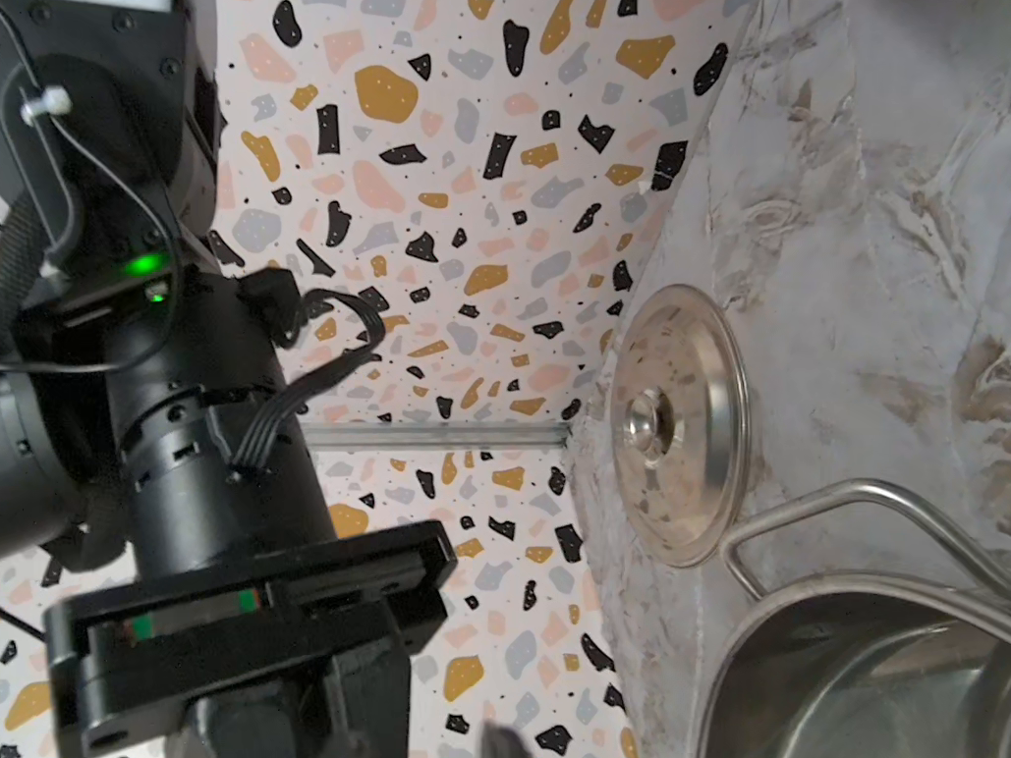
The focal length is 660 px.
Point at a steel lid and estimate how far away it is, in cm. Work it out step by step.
Location: (680, 391)
Edges: (667, 288), (693, 563)
Size in pixels = sqrt((693 - 667)^2 + (563 - 288)^2) = 276 px
Physical size ≈ 24.8 cm
Depth = focal length * physical size / size in pixels = 660 * 24.8 / 276 = 59.3 cm
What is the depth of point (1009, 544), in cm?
33.0
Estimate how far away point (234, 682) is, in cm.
13.3
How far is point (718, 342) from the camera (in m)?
0.575
